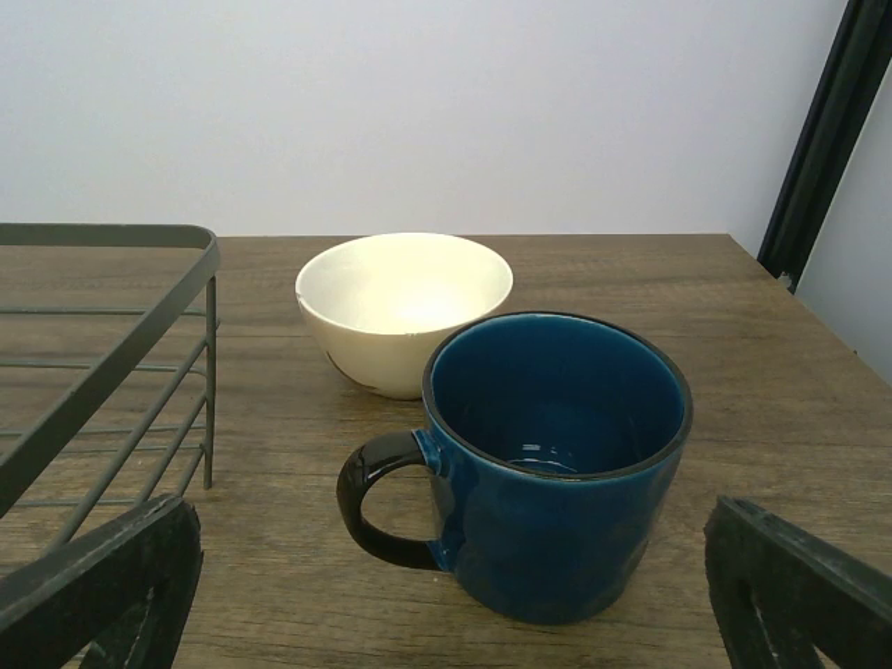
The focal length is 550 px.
Q1. To get the glossy dark blue ceramic mug farther from the gripper, should someone slide it right or left in the camera image?
A1. right

Q2. If I draw an arrow from the glossy dark blue ceramic mug to the gripper, does it point right or left?
A2. left

